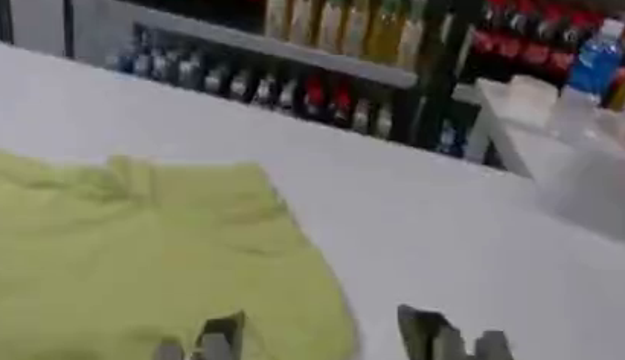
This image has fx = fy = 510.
- What's nearer the camera in this picture, the spot at (502, 81) or the spot at (20, 131)?
- The spot at (20, 131)
- What's the camera depth reading for the spot at (439, 165)?
- 26.0 inches
- What is the distance between the camera and the spot at (323, 93)?
- 57.0 inches
- Need depth of the spot at (397, 260) from the camera.
- 17.6 inches
- Depth reading at the spot at (38, 289)?
- 12.7 inches
- What's the camera depth reading for the spot at (168, 301)?
- 13.4 inches
